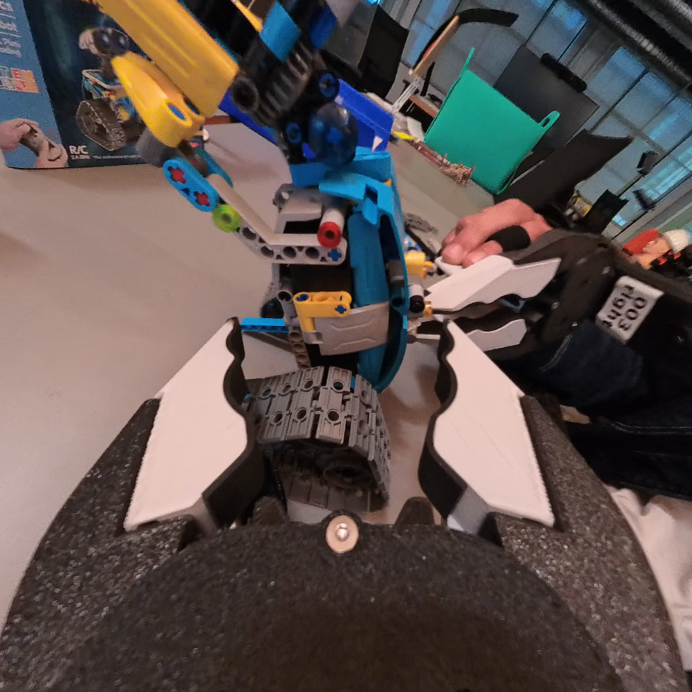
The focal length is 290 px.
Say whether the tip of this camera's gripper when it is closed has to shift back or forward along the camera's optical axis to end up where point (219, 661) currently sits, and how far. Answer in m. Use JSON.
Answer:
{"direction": "back", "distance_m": 0.114}

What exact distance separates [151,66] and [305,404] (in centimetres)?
11.3

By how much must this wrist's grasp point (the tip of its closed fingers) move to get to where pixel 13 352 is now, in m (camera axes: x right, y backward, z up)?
(-0.177, -0.002, -0.018)

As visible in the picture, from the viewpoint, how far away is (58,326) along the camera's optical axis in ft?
0.564

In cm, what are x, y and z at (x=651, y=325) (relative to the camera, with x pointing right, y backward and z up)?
(19.2, -18.2, 1.3)

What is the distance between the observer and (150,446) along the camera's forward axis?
71 mm

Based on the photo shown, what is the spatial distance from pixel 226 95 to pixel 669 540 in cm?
80.5

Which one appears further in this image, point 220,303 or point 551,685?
point 220,303

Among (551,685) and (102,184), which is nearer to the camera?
(551,685)

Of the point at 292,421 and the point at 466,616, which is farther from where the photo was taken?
the point at 292,421

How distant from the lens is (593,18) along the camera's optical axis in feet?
13.617

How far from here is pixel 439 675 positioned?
38 millimetres

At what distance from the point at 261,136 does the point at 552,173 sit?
98.9 centimetres

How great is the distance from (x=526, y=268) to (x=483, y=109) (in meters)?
1.331

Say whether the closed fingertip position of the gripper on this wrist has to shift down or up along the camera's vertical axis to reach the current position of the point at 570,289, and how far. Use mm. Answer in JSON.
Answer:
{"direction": "up", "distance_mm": 24}

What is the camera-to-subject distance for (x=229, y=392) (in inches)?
3.49

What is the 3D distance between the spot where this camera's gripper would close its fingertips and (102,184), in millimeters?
270

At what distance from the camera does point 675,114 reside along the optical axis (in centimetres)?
434.6

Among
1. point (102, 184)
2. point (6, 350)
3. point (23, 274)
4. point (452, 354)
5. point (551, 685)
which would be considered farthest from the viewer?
point (102, 184)

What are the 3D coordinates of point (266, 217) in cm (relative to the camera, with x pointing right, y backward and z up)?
(-9.5, -34.4, 15.3)

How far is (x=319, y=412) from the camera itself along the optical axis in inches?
4.81

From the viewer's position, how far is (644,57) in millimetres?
4055

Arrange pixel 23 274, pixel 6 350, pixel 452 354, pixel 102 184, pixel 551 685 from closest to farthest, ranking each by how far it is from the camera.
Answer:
pixel 551 685 → pixel 452 354 → pixel 6 350 → pixel 23 274 → pixel 102 184

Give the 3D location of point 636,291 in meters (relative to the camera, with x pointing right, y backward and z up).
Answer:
(0.192, -0.192, 0.036)

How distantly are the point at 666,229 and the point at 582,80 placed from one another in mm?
2686

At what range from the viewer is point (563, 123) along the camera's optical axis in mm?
4439

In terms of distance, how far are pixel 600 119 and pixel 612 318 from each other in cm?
706.4
